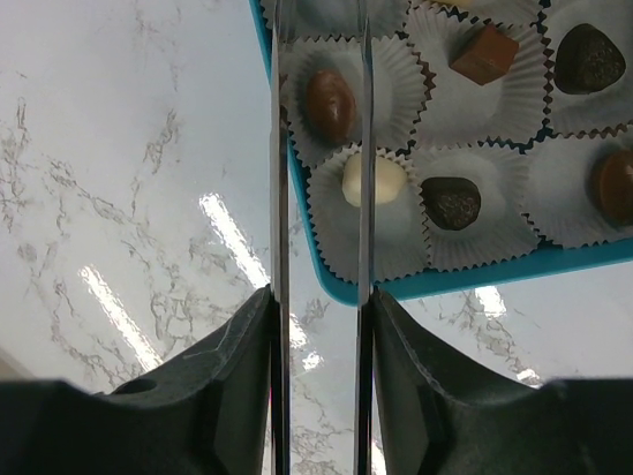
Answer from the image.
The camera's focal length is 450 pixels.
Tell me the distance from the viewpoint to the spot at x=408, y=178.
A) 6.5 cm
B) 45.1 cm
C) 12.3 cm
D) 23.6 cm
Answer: D
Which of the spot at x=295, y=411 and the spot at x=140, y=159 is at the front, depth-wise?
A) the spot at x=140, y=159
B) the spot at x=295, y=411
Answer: A
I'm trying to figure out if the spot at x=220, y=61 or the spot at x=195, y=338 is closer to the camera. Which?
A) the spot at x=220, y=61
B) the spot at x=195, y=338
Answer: A
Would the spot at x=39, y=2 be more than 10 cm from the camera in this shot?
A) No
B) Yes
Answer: B
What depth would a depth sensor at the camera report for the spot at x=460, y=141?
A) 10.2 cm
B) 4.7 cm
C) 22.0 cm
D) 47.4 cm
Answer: C
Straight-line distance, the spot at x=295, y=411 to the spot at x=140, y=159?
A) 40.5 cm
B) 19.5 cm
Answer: B
